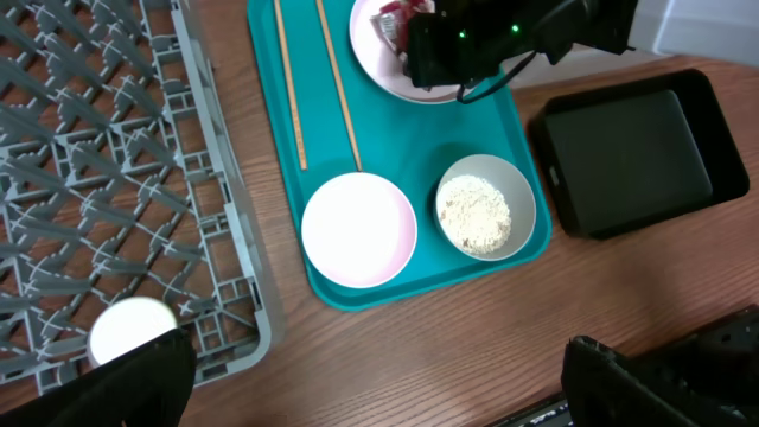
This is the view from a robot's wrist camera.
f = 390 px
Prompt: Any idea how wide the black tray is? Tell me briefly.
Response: Side to side, the width of the black tray is about 193mm.

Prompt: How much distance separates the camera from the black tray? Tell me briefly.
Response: The black tray lies at roughly 533mm from the camera.

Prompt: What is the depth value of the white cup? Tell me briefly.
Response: The white cup has a depth from the camera of 288mm.

